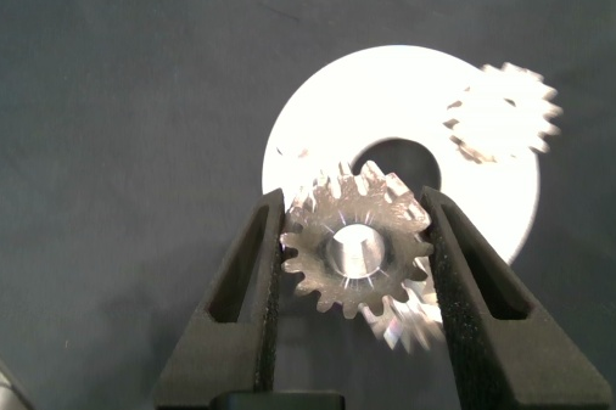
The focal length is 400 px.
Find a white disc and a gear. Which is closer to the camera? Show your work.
White disc: pixel (375, 99), depth ≈ 20.2 cm
Gear: pixel (356, 218), depth ≈ 10.1 cm
Compare the depths: 10.1 < 20.2
Closer to the camera: gear
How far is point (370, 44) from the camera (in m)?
0.205
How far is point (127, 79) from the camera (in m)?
0.224
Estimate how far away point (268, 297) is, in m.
0.083
